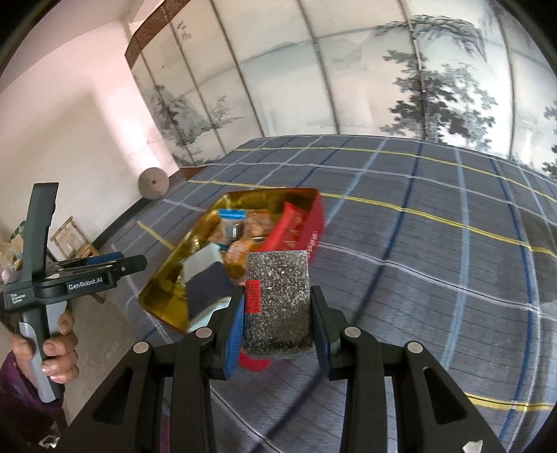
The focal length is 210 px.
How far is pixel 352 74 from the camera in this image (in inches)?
29.84

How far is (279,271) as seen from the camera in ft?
0.359

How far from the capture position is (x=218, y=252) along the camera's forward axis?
0.850ft

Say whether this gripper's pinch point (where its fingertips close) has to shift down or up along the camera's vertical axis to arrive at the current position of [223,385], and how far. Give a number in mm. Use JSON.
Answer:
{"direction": "down", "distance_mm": 109}

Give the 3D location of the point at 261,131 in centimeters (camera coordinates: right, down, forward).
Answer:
(-10.9, -69.4, 129.8)

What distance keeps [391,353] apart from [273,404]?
0.139 metres

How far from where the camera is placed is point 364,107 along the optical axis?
2.808ft

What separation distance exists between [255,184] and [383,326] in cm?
39.3

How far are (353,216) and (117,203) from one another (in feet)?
10.291

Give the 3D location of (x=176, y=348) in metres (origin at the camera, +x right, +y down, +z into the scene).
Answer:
(-0.038, 0.042, 0.066)

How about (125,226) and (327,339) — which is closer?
(327,339)

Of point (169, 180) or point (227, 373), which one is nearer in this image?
point (227, 373)

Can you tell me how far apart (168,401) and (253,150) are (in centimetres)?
72.4

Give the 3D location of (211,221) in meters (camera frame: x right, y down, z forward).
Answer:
(-0.109, -0.025, 0.340)

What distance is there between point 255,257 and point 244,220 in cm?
19.4

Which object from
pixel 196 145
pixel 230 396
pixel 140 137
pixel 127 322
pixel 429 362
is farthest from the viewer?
pixel 140 137

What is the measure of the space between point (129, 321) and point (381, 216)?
421 mm

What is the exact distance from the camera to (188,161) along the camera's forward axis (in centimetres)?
202.4

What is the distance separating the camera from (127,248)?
44.6 centimetres

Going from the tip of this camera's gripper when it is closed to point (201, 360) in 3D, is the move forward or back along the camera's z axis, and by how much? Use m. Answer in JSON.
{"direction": "back", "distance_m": 0.069}

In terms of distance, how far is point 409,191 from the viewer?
305mm

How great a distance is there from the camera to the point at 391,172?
0.362 m

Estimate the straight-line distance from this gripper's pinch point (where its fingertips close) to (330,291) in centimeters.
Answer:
11.0

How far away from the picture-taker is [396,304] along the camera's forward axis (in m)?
0.183

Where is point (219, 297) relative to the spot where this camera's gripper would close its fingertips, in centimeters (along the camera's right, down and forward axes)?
(-5.7, 2.2, 6.6)

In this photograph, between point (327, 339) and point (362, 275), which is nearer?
point (327, 339)

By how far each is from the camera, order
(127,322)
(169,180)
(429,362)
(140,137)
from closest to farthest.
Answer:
(429,362) → (127,322) → (140,137) → (169,180)
